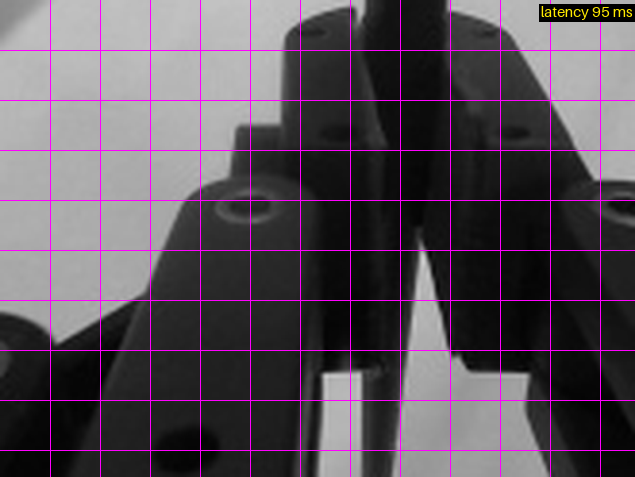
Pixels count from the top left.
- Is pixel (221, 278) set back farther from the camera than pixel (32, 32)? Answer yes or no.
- No
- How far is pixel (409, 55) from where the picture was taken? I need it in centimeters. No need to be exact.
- The camera is 10 cm from pixel (409, 55).
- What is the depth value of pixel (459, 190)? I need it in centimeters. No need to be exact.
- It's about 9 cm away.
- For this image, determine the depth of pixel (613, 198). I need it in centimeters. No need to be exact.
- Estimated at 8 cm.
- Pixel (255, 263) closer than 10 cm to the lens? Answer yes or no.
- Yes
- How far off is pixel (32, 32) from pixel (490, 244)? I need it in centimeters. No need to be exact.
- Roughly 18 cm.
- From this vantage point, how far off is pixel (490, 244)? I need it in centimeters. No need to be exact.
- Pixel (490, 244) sits about 9 cm away.
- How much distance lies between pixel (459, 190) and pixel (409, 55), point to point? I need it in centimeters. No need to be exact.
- Roughly 2 cm.
